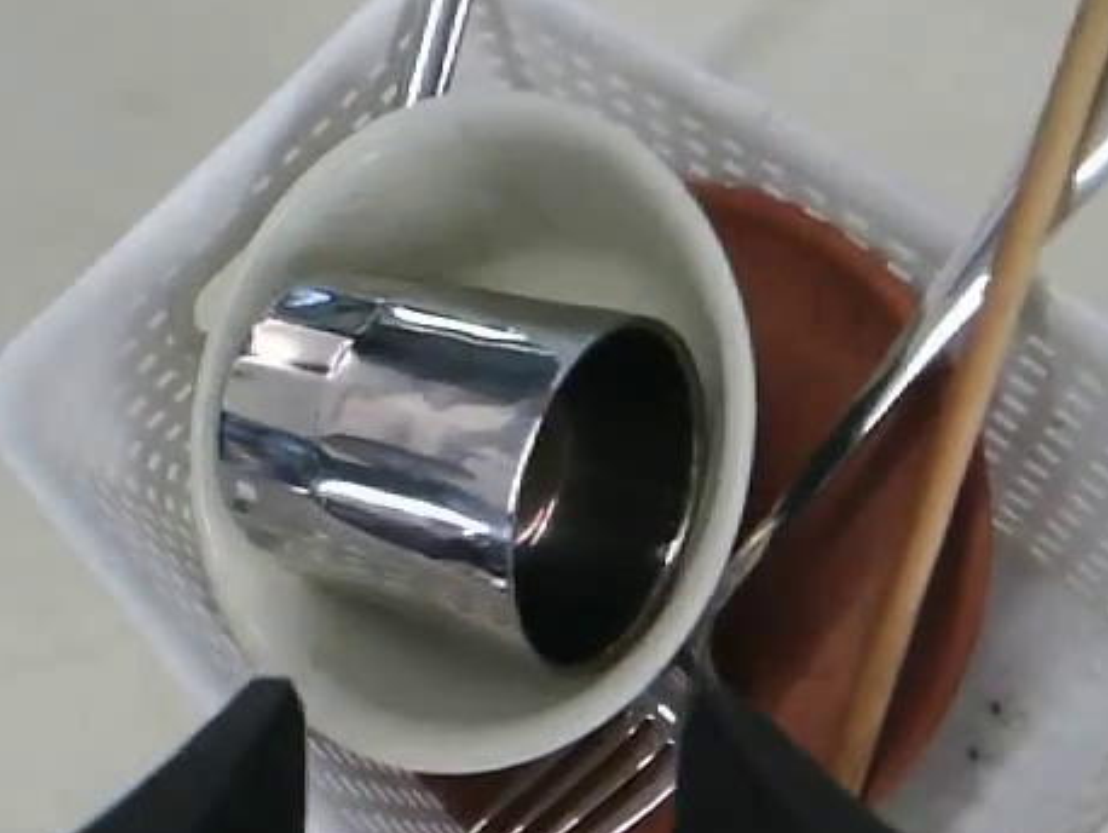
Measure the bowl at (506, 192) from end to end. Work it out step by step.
Real size ~ 12.2 cm
Edges: (472, 95), (472, 771)
Size in the image = 771 - 95 = 676 px
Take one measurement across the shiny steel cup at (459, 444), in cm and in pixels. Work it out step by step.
Real size ~ 5.9 cm
Edges: (428, 618), (487, 293)
Size in the image = sqrt((487 - 428)**2 + (618 - 293)**2) = 330 px
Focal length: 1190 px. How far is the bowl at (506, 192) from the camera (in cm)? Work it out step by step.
Distance from the camera = focal length * real size / size in the image = 1190 * 12.2 / 676 = 21.5 cm
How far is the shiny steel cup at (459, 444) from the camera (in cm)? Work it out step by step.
Distance from the camera = focal length * real size / size in the image = 1190 * 5.9 / 330 = 21.3 cm
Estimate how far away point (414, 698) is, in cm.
23.3
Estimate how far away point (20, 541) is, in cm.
34.4
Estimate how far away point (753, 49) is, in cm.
33.6
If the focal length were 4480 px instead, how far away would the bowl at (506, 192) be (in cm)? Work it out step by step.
Distance from the camera = focal length * real size / size in the image = 4480 * 12.2 / 676 = 80.9 cm
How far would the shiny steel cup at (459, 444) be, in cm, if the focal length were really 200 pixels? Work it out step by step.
Distance from the camera = focal length * real size / size in the image = 200 * 5.9 / 330 = 3.6 cm
